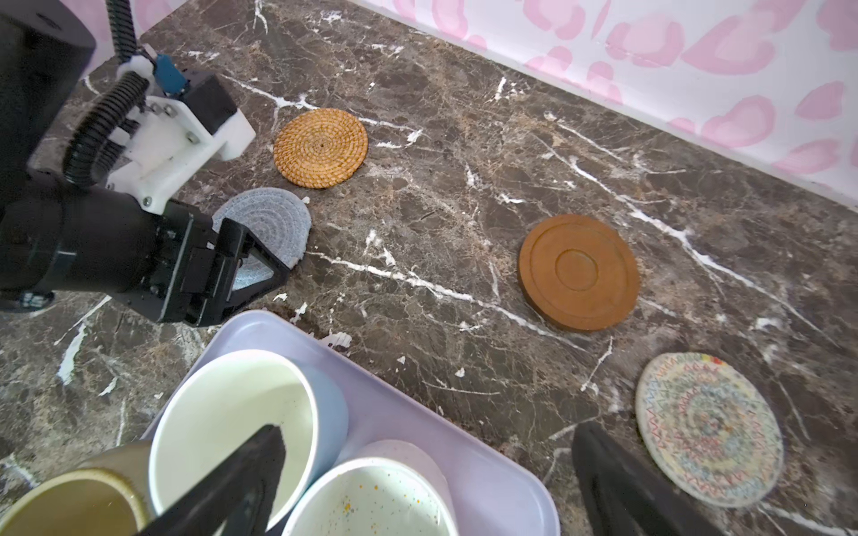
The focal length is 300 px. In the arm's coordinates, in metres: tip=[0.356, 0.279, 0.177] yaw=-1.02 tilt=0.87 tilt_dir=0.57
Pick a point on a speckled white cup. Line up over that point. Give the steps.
Speckled white cup: pixel (382, 494)
Going straight down, the gripper lands at: (427, 417)
Error right in the picture ≈ -0.035 m
Error up in the picture ≈ -0.049 m
Picture right, in the arm's axes = (cos(yaw), sin(yaw)) = (cos(-1.02), sin(-1.02)) = (0.523, -0.852)
Picture up, in the arm's axes = (-sin(yaw), cos(yaw)) = (0.852, 0.523)
Move = error right * picture right + error up * picture up = -0.035 * (0.523, -0.852) + (-0.049) * (0.852, 0.523) = (-0.060, 0.004) m
New position = tip + move = (0.356, 0.279) + (-0.060, 0.004) = (0.296, 0.283) m
Length of the move = sqrt((-0.060)^2 + 0.004^2) = 0.060 m
Lined up before moving (within 0.02 m)? 0.060 >= 0.02, so no
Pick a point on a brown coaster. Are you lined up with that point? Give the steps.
Brown coaster: pixel (579, 280)
Going straight down, the gripper lands at: (427, 417)
Error right in the picture ≈ 0.142 m
Error up in the picture ≈ 0.107 m
Picture right, in the arm's axes = (cos(yaw), sin(yaw)) = (cos(-1.02), sin(-1.02)) = (0.523, -0.852)
Picture up, in the arm's axes = (-sin(yaw), cos(yaw)) = (0.852, 0.523)
Move = error right * picture right + error up * picture up = 0.142 * (0.523, -0.852) + 0.107 * (0.852, 0.523) = (0.165, -0.065) m
New position = tip + move = (0.356, 0.279) + (0.165, -0.065) = (0.521, 0.214) m
Length of the move = sqrt(0.165^2 + (-0.065)^2) = 0.177 m
Lined up (within 0.02 m)? 0.177 >= 0.02, so no
